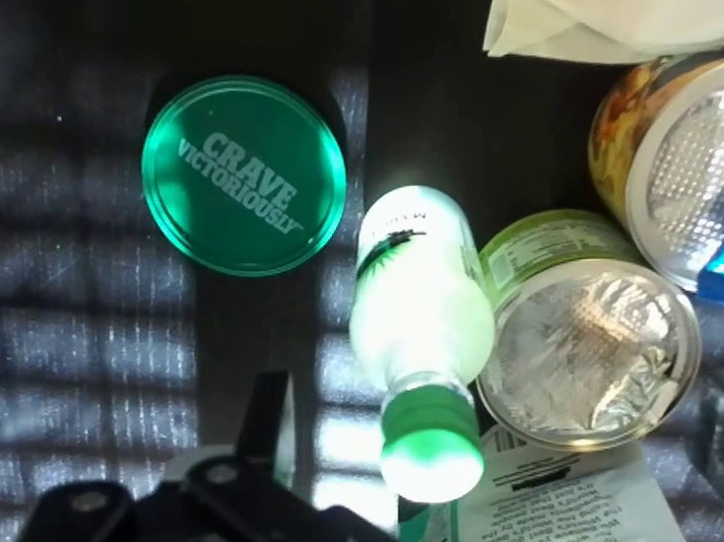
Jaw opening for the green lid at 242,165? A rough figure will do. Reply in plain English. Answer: That'd be about 9 centimeters.
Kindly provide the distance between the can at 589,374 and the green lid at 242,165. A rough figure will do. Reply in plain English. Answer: Looks like 17 centimeters.
